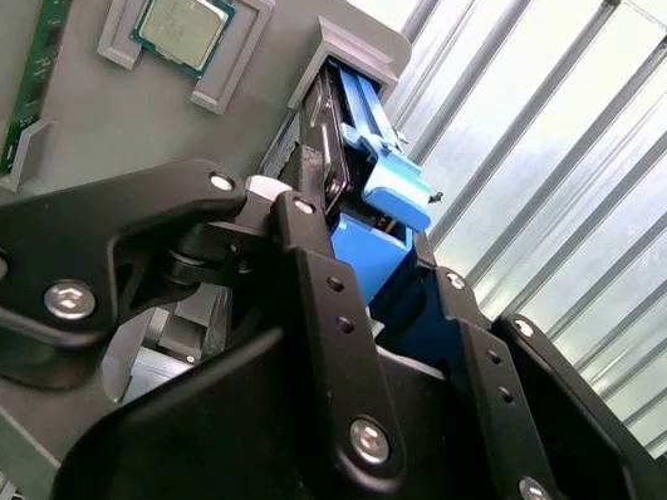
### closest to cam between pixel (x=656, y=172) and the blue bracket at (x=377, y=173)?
The blue bracket at (x=377, y=173).

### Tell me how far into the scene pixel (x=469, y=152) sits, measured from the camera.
About 28.4 centimeters.

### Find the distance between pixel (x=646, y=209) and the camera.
About 31.0 centimeters.

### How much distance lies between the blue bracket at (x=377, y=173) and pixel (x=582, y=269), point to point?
About 26.7 centimeters.

